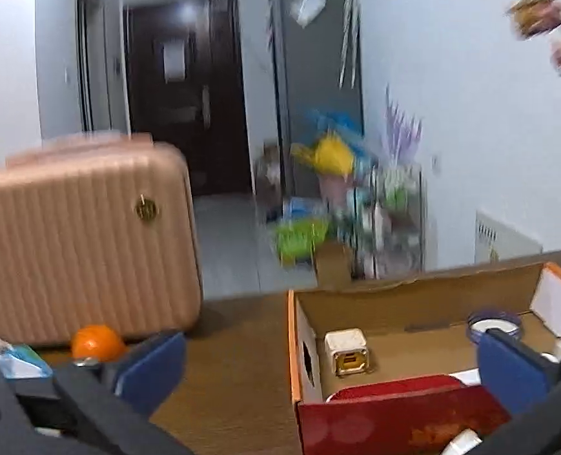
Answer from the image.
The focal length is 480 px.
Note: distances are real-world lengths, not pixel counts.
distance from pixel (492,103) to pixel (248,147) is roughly 11.8ft
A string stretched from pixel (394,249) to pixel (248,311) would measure 5.7ft.
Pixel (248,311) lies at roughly 2.2ft from the camera.
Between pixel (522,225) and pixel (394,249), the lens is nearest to pixel (522,225).
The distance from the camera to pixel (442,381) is 1.4ft.
